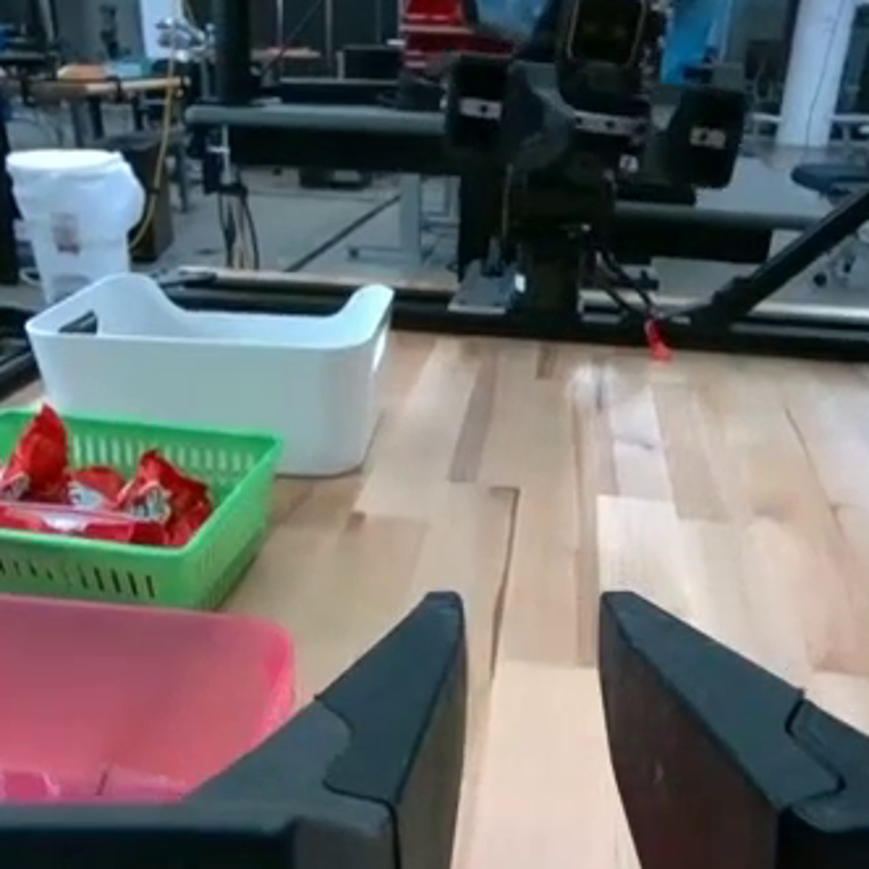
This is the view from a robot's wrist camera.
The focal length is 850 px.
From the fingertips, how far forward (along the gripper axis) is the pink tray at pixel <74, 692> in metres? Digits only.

0.13

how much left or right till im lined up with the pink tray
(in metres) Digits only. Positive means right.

-0.13

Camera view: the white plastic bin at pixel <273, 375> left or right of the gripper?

left

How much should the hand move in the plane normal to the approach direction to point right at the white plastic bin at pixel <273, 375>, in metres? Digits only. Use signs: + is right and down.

-0.11, 0.05

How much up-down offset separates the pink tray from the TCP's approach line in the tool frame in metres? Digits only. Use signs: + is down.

0.10

